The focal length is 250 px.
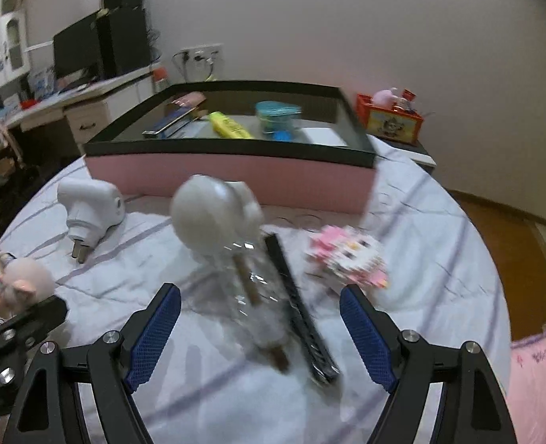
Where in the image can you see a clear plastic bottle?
(252,301)

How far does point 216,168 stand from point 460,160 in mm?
1736

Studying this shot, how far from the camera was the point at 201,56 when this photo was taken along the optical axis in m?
1.06

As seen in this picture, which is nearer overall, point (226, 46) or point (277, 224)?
point (277, 224)

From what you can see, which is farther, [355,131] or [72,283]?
[355,131]

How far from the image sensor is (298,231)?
0.19 metres

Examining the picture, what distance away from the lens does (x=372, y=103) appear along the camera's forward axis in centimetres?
105.5

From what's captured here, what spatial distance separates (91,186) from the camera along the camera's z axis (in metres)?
0.15

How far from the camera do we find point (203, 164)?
7.39 inches

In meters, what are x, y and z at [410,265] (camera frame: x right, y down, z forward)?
(0.104, 0.032, 0.162)

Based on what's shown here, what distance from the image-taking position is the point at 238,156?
180 millimetres

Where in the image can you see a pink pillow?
(542, 388)

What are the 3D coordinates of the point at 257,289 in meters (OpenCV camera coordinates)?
(-0.008, 0.035, 0.123)

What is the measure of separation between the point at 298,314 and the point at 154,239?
12.3 cm

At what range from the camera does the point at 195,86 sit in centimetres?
34.6

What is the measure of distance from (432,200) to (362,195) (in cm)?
10.2

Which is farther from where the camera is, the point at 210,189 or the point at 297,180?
the point at 297,180

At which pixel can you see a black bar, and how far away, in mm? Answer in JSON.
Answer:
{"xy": [300, 309], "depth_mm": 126}

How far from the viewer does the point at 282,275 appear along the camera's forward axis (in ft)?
0.44

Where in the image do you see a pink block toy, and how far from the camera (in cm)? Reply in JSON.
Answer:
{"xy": [347, 257], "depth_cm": 14.0}

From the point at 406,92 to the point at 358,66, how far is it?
0.989ft
